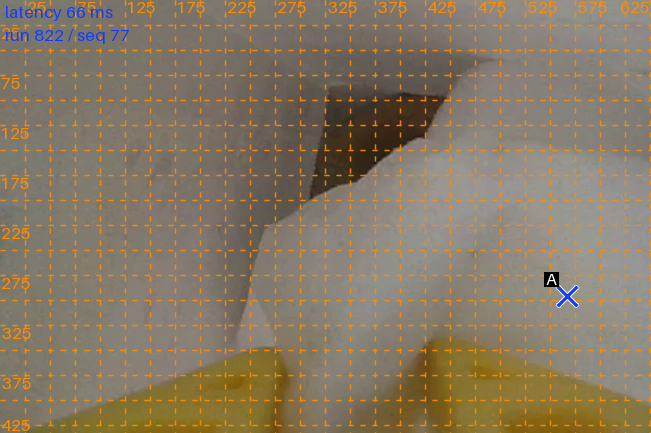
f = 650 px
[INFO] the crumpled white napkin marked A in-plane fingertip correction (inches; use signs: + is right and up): [1.1, 0.5]
